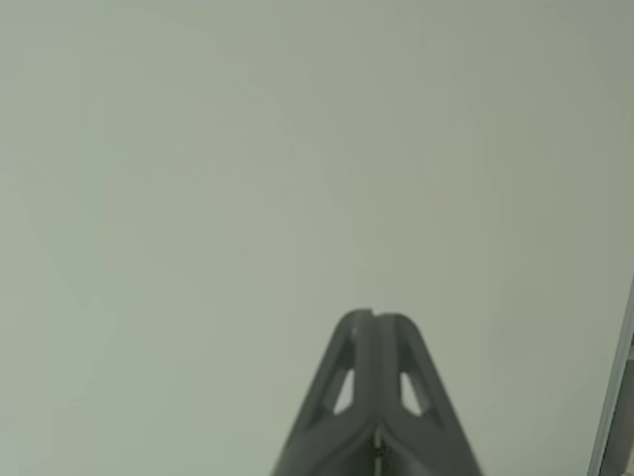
Of pixel (576,456) and pixel (50,299), the one with the larger depth is pixel (576,456).
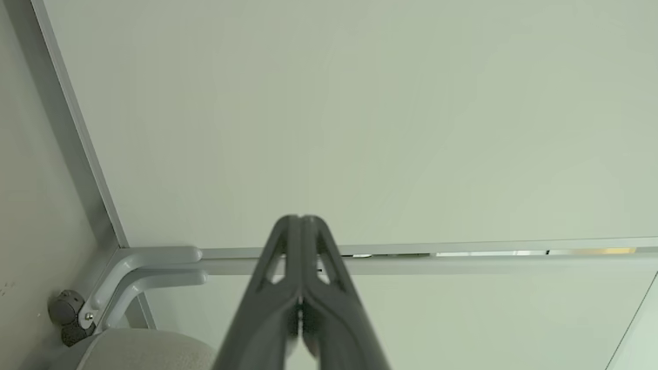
Of pixel (388,65) and pixel (399,194), the one with the larger depth is pixel (399,194).
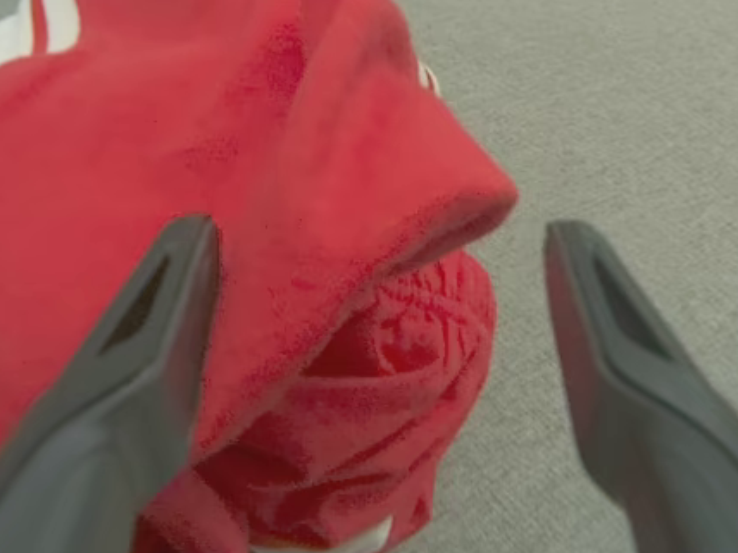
Of pixel (387,441) and pixel (554,157), the one with the larger depth is pixel (554,157).
